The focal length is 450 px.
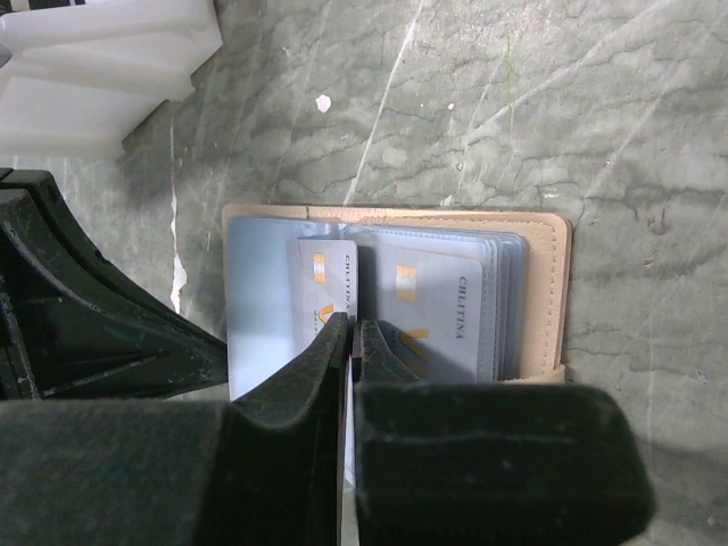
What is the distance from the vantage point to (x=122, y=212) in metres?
0.299

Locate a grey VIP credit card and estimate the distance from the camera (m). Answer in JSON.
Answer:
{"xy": [331, 274], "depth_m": 0.163}

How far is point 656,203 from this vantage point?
0.106 metres

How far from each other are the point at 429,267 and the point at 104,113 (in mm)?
205

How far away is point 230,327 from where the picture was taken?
0.693 feet

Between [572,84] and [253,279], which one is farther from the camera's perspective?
[253,279]

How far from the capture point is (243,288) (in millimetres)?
203

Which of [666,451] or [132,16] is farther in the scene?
[132,16]

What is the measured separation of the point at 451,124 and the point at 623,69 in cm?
4.8

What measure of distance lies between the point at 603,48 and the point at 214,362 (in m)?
0.193

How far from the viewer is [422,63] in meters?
0.141

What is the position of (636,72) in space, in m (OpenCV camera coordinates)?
(0.063, -0.047, 0.105)

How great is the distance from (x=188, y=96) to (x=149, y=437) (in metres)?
0.231

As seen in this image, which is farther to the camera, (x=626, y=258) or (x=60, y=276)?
(x=60, y=276)

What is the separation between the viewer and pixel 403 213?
0.153 m

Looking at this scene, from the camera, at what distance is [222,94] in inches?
8.27

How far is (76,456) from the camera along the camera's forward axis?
0.031m

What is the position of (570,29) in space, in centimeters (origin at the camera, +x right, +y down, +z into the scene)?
(5.0, -6.1, 11.3)
